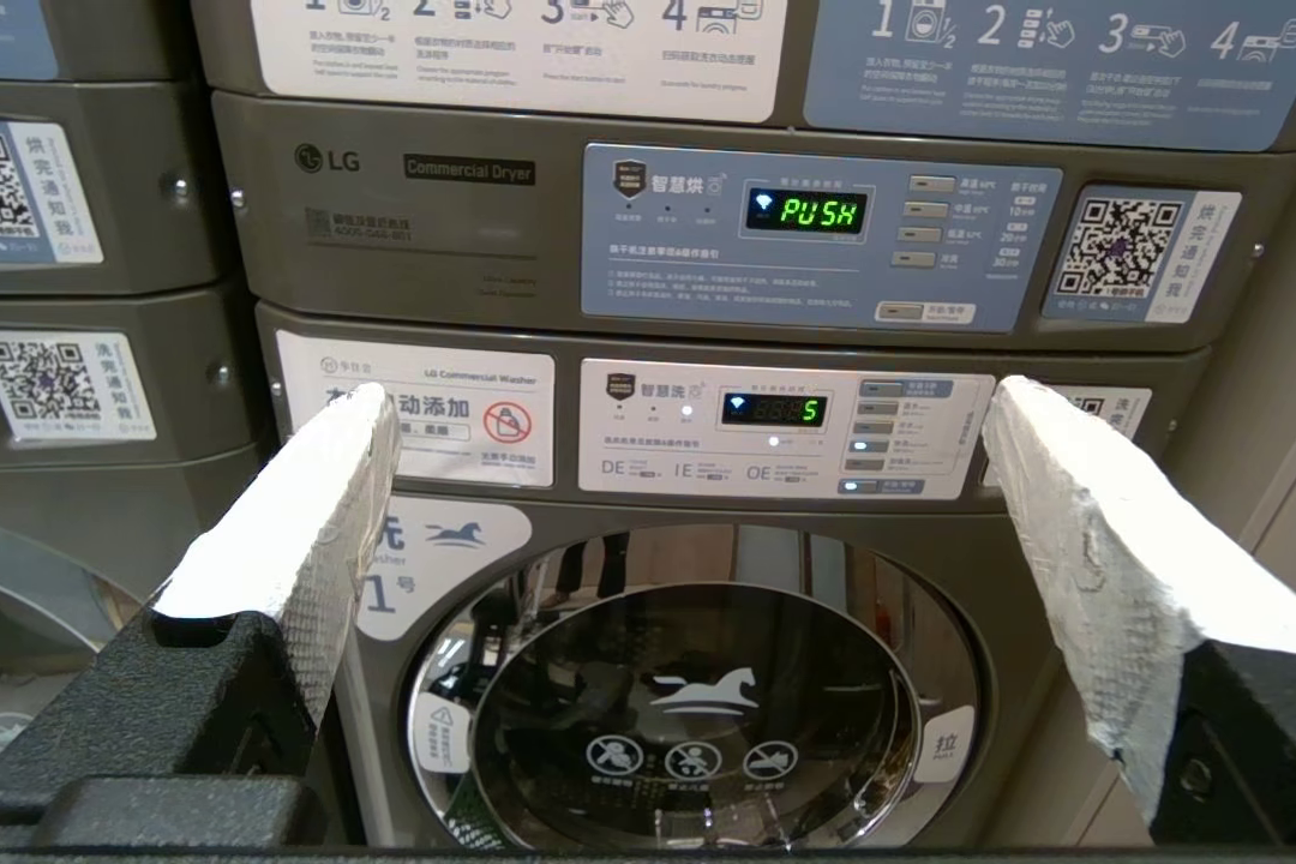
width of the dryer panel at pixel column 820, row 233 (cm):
12.6
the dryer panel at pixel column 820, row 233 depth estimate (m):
0.462
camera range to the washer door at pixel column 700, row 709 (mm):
704
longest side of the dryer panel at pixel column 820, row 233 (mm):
636
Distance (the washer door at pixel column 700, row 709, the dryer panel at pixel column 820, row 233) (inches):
17.4
